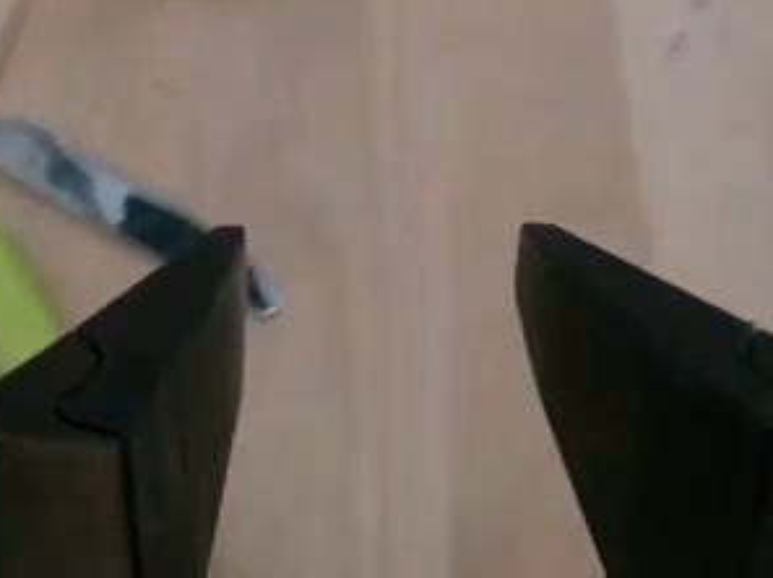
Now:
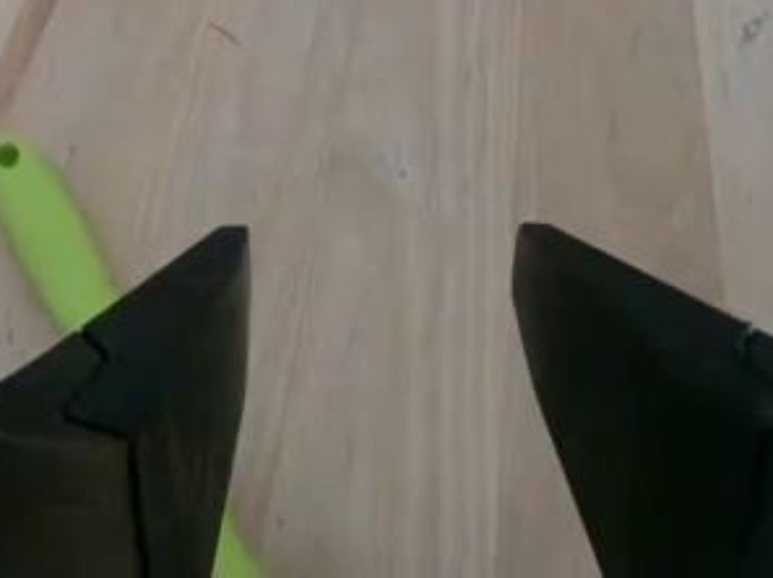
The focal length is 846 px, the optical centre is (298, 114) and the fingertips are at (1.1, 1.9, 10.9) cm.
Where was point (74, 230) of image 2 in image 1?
[26, 292]
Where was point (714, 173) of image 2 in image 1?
[643, 184]
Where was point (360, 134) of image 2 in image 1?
[303, 173]
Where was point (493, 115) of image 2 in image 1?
[429, 145]
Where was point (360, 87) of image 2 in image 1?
[301, 129]
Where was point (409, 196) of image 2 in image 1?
[352, 230]
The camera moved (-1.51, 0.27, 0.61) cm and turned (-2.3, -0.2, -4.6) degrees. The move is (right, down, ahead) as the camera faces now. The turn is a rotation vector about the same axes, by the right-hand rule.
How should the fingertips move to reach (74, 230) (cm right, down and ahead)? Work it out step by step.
In image 1: (26, 292)
Lens distortion: small
Without the rotation = (26, 292) rotated by (2.3, 0.2, 4.6) degrees = (19, 235)
Shift in x = 19 - 74 = -55 px
Pixels from centre = 19 - 298 = -279 px
Depth = (focal length * move right - pixels from centre * move ahead) / shift = (846 * (-1.51) - (-279) * 0.61) / (-55) = (-1277.46 - (-170.19)) / (-55) = -1107.27 / (-55) = 20.1 cm
Right of the camera = (x - centre x) * depth / focal length = (74 - 298) * 20.1 / 846 = -5.3 cm
Down from the camera = (y - centre y) * depth / focal length = (230 - 114) * 20.1 / 846 = 2.8 cm
From the fingertips = (right, down, depth) - fingertips = (-5.3, 2.8, 20.1) - (1.1, 1.9, 10.9) = (-6.4, 0.9, 9.2) cm
Between the fingers? no
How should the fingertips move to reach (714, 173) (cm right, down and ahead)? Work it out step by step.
In image 1: (643, 184)
Lens distortion: small
Without the rotation = (643, 184) rotated by (2.3, 0.2, 4.6) degrees = (640, 177)
Shift in x = 640 - 714 = -74 px
Pixels from centre = 640 - 298 = 342 px
Depth = (focal length * move right - pixels from centre * move ahead) / shift = (846 * (-1.51) - 342 * 0.61) / (-74) = (-1277.46 - 208.62) / (-74) = -1486.08 / (-74) = 20.1 cm
Right of the camera = (x - centre x) * depth / focal length = (714 - 298) * 20.1 / 846 = 9.9 cm
Down from the camera = (y - centre y) * depth / focal length = (173 - 114) * 20.1 / 846 = 1.4 cm
From the fingertips = (right, down, depth) - fingertips = (9.9, 1.4, 20.1) - (1.1, 1.9, 10.9) = (8.8, -0.5, 9.2) cm
Between the fingers? no
